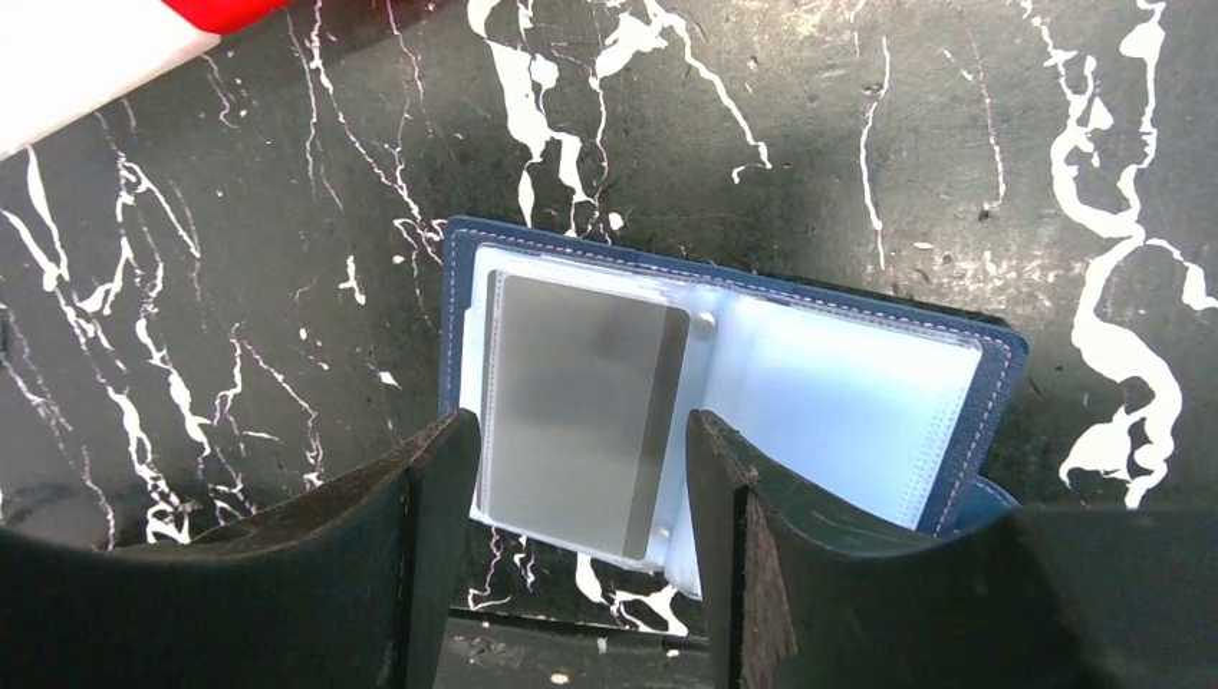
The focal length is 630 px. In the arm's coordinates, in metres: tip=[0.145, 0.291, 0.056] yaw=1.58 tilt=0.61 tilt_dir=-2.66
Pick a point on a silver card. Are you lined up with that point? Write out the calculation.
Silver card: at (575, 409)
Spot straight below the gripper: (614, 377)
Error right in the picture ≈ -0.011 m
Error up in the picture ≈ -0.011 m
Picture right, in the arm's axes = (cos(yaw), sin(yaw)) = (cos(1.58), sin(1.58)) = (-0.009, 1.000)
Picture up, in the arm's axes = (-sin(yaw), cos(yaw)) = (-1.000, -0.009)
Move = error right * picture right + error up * picture up = -0.011 * (-0.009, 1.000) + (-0.011) * (-1.000, -0.009) = (0.011, -0.011) m
New position = tip + move = (0.145, 0.291) + (0.011, -0.011) = (0.156, 0.280) m
Length of the move = sqrt(0.011^2 + (-0.011)^2) = 0.016 m
Lined up (within 0.02 m)? 0.016 < 0.02, so yes
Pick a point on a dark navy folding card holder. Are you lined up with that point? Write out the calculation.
Dark navy folding card holder: at (862, 404)
Spot straight below the gripper: (614, 377)
Error right in the picture ≈ 0.067 m
Error up in the picture ≈ 0.000 m
Picture right, in the arm's axes = (cos(yaw), sin(yaw)) = (cos(1.58), sin(1.58)) = (-0.009, 1.000)
Picture up, in the arm's axes = (-sin(yaw), cos(yaw)) = (-1.000, -0.009)
Move = error right * picture right + error up * picture up = 0.067 * (-0.009, 1.000) + 0.000 * (-1.000, -0.009) = (-0.001, 0.067) m
New position = tip + move = (0.145, 0.291) + (-0.001, 0.067) = (0.144, 0.358) m
Length of the move = sqrt((-0.001)^2 + 0.067^2) = 0.067 m
Lined up (within 0.02 m)? 0.067 >= 0.02, so no
